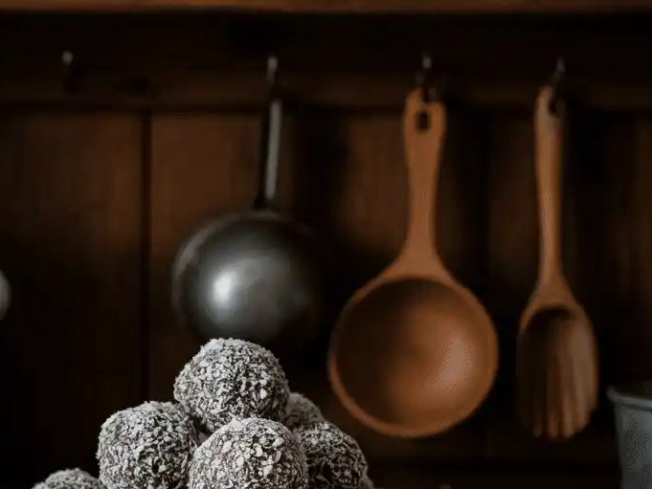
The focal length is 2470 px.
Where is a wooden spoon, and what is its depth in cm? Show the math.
Pixel: (554, 306)
Endpoints: (549, 86), (557, 436)
Size in pixels = √((557 − 549)² + (436 − 86)²) = 350 px
Real size ≈ 22.2 cm
Depth = focal length × real size ÷ size in pixels = 2470 × 22.2 ÷ 350 = 156.7 cm
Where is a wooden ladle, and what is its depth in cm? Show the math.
Pixel: (414, 316)
Endpoints: (408, 436), (422, 92)
Size in pixels = √((422 − 408)² + (436 − 92)²) = 344 px
Real size ≈ 21.8 cm
Depth = focal length × real size ÷ size in pixels = 2470 × 21.8 ÷ 344 = 156.5 cm
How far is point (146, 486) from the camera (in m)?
1.214
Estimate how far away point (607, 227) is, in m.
1.598
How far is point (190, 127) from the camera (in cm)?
158.9
